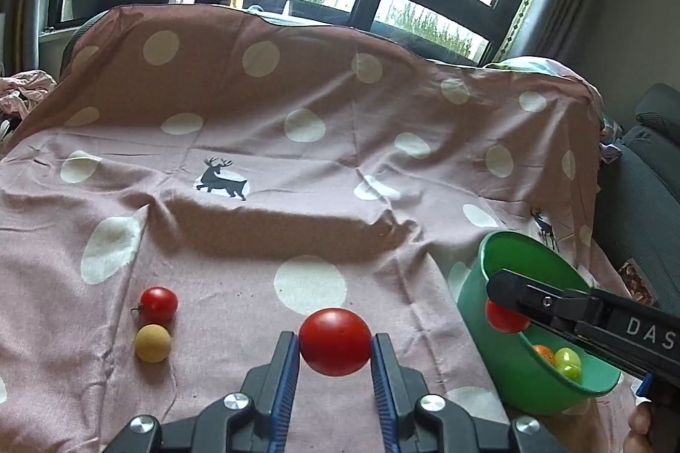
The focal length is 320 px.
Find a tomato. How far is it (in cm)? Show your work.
Location: (335, 341)
Edges: (334, 307), (334, 376)
Apparent size = 376 − 307 = 69 px
True size ≈ 2.7 cm
Depth = focal length × true size / apparent size = 320 × 2.7 / 69 = 12.5 cm
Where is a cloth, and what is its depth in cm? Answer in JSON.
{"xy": [317, 214], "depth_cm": 31.2}
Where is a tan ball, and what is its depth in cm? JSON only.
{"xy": [152, 344], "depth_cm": 18.2}
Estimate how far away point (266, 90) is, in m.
0.477
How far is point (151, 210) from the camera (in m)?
0.252
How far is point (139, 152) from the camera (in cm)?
35.0
